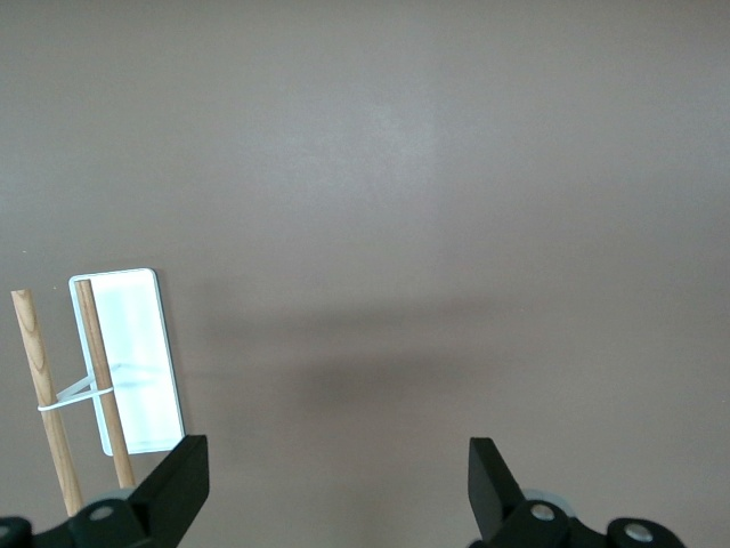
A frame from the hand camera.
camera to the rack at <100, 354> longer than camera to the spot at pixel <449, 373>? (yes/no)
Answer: no
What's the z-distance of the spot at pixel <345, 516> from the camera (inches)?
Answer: 23.6 in
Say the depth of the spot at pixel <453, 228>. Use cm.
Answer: 53.8 cm
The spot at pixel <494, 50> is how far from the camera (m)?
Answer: 0.505 m
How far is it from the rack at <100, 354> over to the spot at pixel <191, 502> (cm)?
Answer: 39.9 cm
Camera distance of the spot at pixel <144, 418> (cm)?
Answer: 57.2 cm
